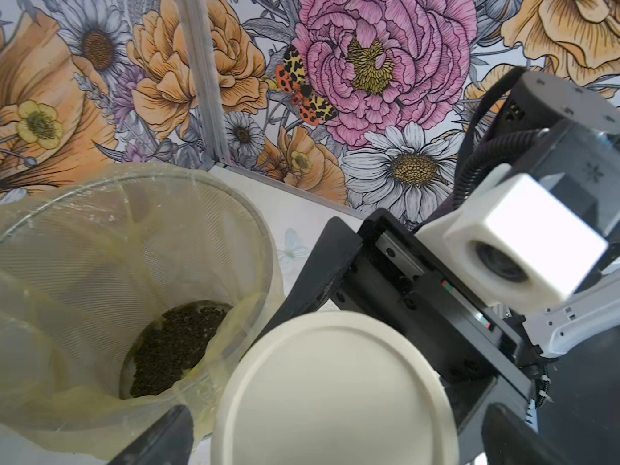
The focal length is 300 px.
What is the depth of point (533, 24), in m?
0.47
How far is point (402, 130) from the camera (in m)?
0.65
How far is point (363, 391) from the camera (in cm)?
9.5
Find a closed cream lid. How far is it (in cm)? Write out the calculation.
Location: (335, 421)
Opposite edges: (217, 420), (454, 420)
Span in pixels = 454 − 217 = 237 px
Physical span ≈ 7.3 cm
Distance = focal length × physical span ÷ span in pixels = 300 × 7.3 ÷ 237 = 9.2 cm
